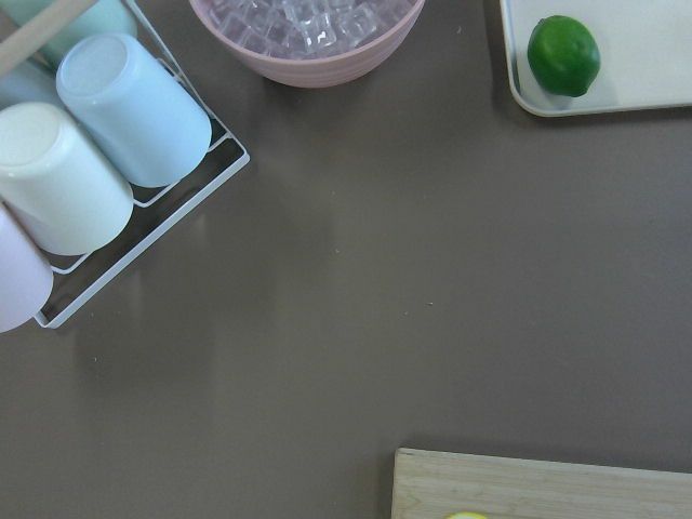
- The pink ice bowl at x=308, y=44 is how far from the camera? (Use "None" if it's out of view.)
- The depth is 39.0 cm.
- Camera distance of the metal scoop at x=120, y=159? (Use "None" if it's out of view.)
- None
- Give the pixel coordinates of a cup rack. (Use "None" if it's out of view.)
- x=151, y=237
